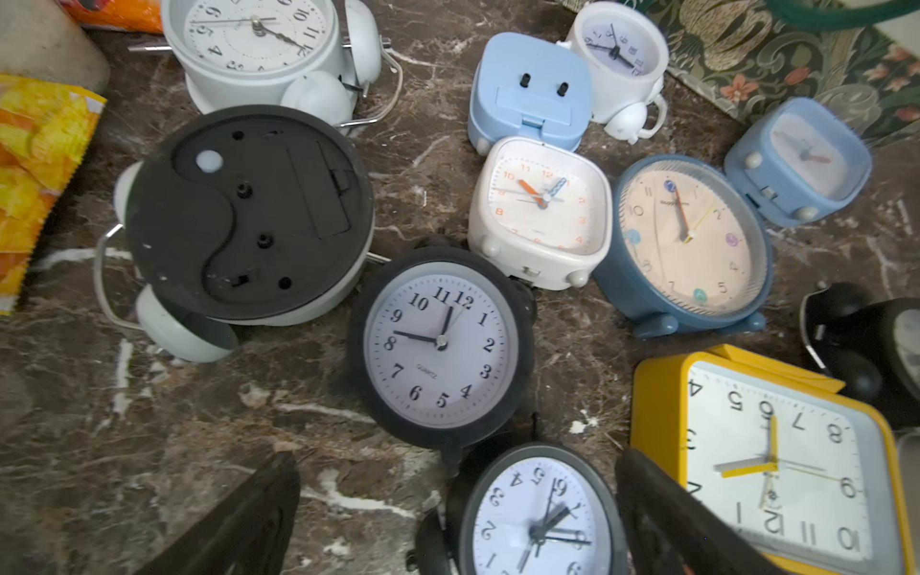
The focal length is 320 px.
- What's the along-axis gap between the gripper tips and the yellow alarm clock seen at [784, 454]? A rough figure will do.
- About 7 centimeters, forward only.
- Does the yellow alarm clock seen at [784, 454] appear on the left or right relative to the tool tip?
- Right for the yellow alarm clock seen at [784, 454].
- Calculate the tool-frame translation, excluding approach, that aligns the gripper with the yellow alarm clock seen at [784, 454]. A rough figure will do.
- The gripper should go 20 centimeters to the right and 9 centimeters down.
